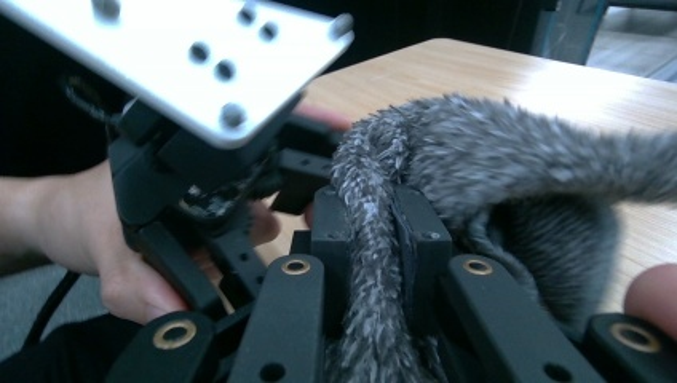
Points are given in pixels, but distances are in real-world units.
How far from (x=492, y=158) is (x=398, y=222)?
0.031 meters

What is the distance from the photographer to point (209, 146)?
90mm

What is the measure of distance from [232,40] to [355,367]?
79 millimetres

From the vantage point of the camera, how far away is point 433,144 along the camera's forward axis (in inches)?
3.90

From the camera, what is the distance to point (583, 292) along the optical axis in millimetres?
93

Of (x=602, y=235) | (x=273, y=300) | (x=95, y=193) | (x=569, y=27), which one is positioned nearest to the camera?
(x=273, y=300)

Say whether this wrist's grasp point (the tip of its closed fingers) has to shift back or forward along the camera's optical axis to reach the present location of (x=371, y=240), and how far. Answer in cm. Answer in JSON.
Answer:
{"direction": "back", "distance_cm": 3.0}

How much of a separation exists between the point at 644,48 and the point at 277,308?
3296mm

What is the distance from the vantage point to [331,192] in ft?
0.324

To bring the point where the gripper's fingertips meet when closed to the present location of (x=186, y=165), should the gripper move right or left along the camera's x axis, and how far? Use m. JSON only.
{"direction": "left", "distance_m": 0.052}

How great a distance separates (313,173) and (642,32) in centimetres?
366.2

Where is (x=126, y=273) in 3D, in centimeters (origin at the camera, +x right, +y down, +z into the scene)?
(-7.3, 2.9, 12.0)

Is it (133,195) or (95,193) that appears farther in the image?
(95,193)

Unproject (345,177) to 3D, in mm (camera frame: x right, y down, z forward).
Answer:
(2, -4, 98)

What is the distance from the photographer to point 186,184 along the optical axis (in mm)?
116

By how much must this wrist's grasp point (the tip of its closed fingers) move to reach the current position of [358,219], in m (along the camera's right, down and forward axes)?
(-0.004, 0.000, -0.026)

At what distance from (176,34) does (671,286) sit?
4.26 inches

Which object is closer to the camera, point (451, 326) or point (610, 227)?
point (451, 326)

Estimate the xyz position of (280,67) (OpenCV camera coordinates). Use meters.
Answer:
(-0.015, -0.032, 0.089)

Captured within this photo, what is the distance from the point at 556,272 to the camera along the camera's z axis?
9.6 cm

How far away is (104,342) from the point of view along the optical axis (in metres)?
0.283

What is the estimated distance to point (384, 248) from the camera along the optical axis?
0.265 feet

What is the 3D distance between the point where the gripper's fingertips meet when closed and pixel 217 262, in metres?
0.057

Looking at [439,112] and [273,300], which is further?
[439,112]

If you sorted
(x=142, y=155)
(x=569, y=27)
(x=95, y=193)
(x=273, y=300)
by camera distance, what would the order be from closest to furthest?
(x=273, y=300), (x=142, y=155), (x=95, y=193), (x=569, y=27)

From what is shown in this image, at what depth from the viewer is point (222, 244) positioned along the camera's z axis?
12.0cm

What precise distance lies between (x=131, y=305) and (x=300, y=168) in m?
0.079
